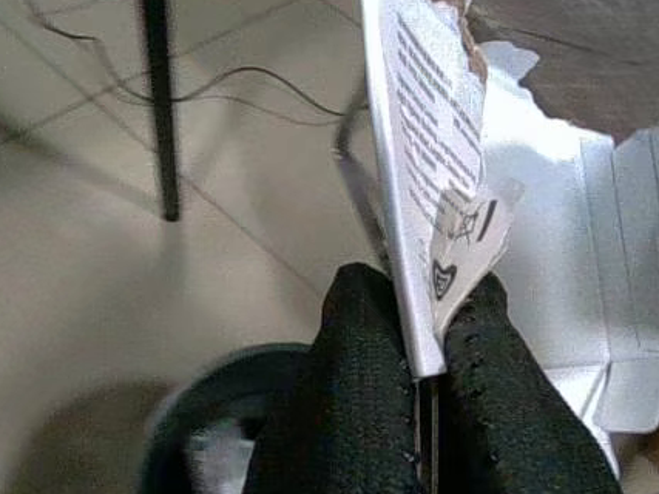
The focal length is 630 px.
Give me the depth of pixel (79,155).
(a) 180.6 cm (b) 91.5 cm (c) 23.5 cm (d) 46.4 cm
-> b
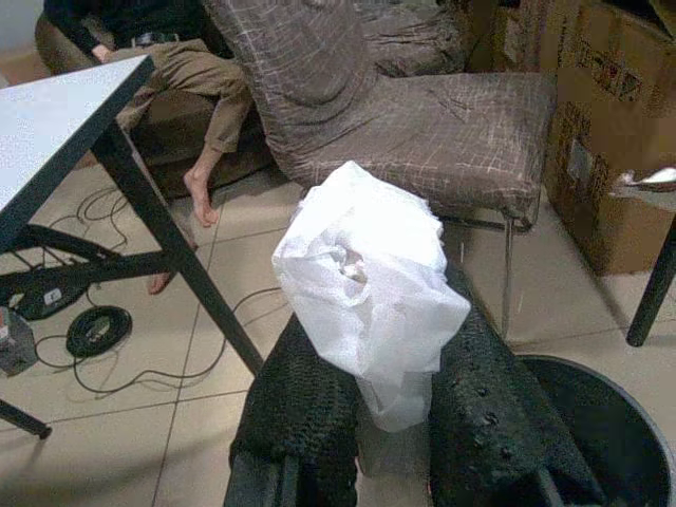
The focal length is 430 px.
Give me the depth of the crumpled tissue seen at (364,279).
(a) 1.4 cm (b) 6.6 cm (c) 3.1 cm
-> b
